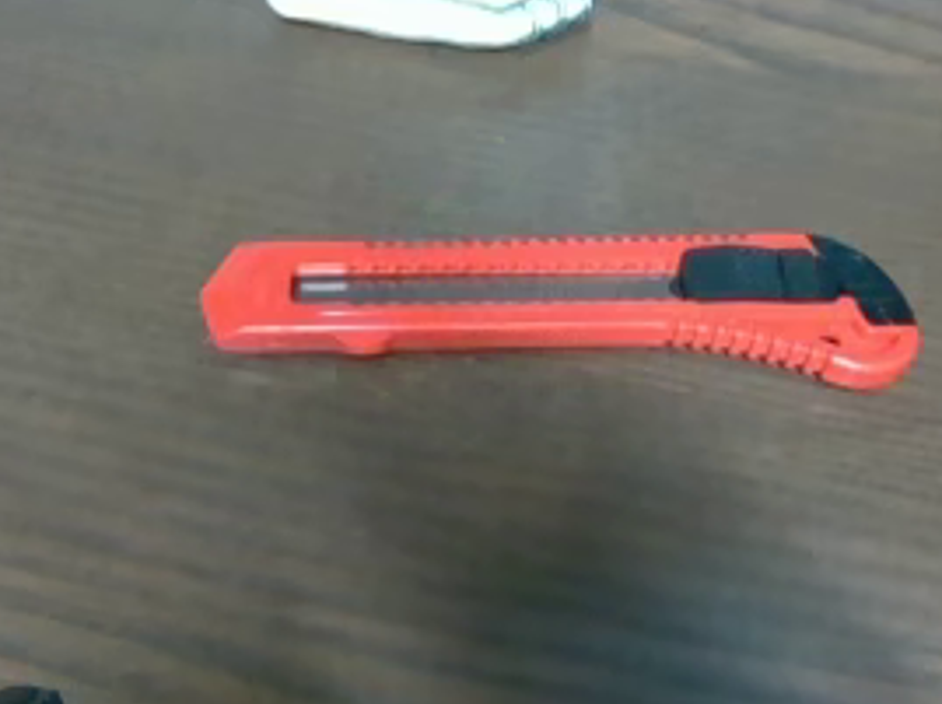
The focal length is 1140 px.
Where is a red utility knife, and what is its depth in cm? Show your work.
Position in the image: (779, 299)
Opposite edges: (216, 274), (911, 315)
Span in pixels = sqrt((911 - 216)**2 + (315 - 274)**2) = 696 px
Physical span ~ 14.4 cm
Distance from the camera = focal length * physical span / span in pixels = 1140 * 14.4 / 696 = 23.6 cm
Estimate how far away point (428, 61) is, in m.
0.281
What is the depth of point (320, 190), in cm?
25.3
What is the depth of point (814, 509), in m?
0.226
